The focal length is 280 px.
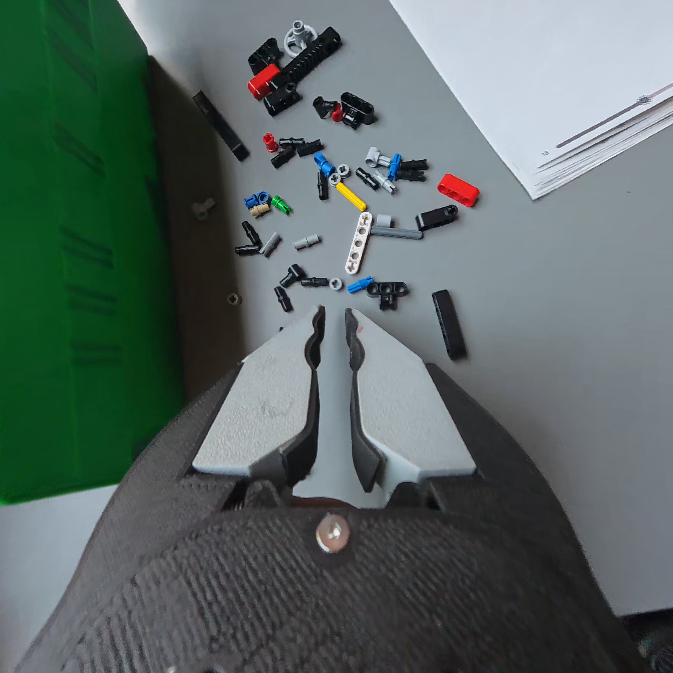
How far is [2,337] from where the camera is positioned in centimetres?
8.4

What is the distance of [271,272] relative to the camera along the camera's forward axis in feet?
0.595

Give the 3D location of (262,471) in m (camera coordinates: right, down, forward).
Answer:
(-0.017, 0.031, 0.065)

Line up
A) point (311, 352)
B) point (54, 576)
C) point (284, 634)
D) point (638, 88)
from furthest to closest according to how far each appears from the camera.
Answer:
point (54, 576) > point (638, 88) > point (311, 352) > point (284, 634)

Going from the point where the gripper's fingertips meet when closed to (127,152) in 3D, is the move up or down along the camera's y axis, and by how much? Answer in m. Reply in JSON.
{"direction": "up", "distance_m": 0.090}

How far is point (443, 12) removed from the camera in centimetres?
17.8

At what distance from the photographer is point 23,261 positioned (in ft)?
0.308

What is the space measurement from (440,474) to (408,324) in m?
0.114

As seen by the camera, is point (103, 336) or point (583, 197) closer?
point (103, 336)

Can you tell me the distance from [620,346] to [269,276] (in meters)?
0.205

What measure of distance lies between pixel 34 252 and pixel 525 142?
0.241 metres

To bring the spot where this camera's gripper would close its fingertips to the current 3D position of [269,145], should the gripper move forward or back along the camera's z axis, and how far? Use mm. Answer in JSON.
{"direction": "forward", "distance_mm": 28}

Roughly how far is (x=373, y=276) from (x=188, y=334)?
0.126m

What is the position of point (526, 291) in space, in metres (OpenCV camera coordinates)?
(0.109, -0.026, 0.162)

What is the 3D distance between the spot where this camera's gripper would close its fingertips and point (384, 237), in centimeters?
5.9

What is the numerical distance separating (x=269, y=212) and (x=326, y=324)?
0.274 ft

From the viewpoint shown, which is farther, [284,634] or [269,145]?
[269,145]

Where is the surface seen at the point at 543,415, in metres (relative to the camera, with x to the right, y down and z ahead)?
(0.114, 0.043, 0.155)

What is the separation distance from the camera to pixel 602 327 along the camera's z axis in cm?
15.5

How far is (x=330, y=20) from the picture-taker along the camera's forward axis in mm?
189

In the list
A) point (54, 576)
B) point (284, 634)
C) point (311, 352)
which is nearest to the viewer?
point (284, 634)

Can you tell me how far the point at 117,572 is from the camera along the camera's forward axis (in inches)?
1.90

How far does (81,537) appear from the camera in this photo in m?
0.184

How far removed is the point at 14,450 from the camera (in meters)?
0.083

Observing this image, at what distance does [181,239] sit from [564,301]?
240 millimetres

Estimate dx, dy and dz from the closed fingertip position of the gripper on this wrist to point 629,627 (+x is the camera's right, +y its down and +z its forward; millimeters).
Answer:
(169, 183, 10)

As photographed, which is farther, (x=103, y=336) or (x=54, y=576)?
(x=54, y=576)
